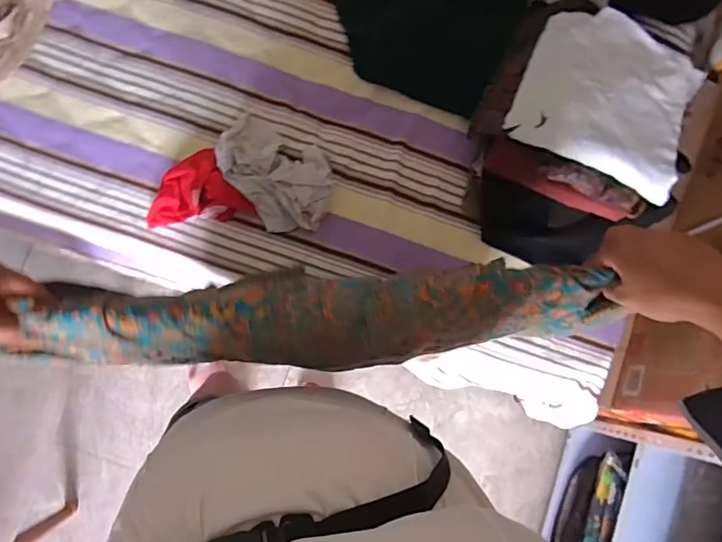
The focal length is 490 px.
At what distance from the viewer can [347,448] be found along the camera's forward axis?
32.9 cm

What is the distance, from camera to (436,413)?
1.38 metres

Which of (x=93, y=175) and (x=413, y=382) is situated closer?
(x=93, y=175)

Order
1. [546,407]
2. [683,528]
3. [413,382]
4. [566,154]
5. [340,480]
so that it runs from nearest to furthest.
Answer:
1. [340,480]
2. [566,154]
3. [683,528]
4. [546,407]
5. [413,382]

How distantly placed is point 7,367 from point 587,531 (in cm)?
131.2

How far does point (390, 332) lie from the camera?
1.513ft

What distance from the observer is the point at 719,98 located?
3.990 ft

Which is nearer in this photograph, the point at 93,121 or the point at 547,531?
the point at 93,121

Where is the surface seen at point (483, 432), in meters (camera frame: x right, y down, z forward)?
(0.332, 0.454, 1.363)

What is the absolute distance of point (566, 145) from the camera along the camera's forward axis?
871 millimetres

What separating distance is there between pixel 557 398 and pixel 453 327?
2.593 feet

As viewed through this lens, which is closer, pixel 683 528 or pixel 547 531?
pixel 683 528

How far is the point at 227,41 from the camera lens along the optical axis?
995 millimetres

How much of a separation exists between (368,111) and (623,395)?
0.82 meters

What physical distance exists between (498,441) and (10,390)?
3.870 ft

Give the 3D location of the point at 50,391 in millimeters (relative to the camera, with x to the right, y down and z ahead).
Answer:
(-561, 219, 807)

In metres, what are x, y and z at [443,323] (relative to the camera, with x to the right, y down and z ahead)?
(0.076, 0.052, 0.469)

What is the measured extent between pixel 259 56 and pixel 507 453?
1.16m

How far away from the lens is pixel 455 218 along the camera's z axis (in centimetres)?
98.6

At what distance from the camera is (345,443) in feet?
1.09

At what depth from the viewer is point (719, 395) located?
1.191 ft

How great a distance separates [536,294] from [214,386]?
568mm

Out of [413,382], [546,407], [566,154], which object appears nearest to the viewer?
[566,154]
